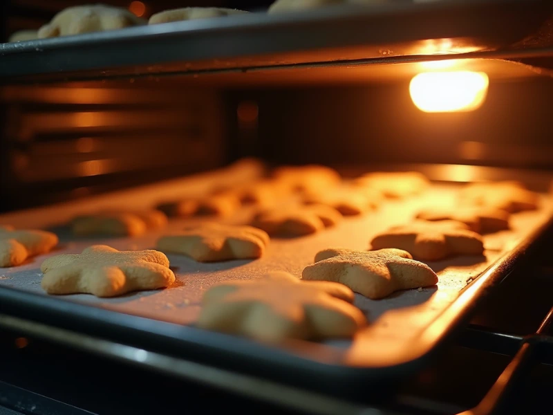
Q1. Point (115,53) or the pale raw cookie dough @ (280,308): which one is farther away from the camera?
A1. Ranking point (115,53) and the pale raw cookie dough @ (280,308) by depth, the farther comes out as point (115,53).

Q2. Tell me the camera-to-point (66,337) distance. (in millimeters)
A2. Measured from the camera, point (66,337) is 396 millimeters away.

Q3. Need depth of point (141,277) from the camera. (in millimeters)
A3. Relative to the camera, point (141,277) sits at a depth of 435 millimeters.

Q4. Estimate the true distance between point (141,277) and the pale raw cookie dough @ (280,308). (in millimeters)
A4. The distance separating point (141,277) and the pale raw cookie dough @ (280,308) is roughly 98 millimeters.

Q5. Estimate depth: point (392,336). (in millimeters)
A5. Along the camera's viewing axis, point (392,336) is 385 millimeters out.

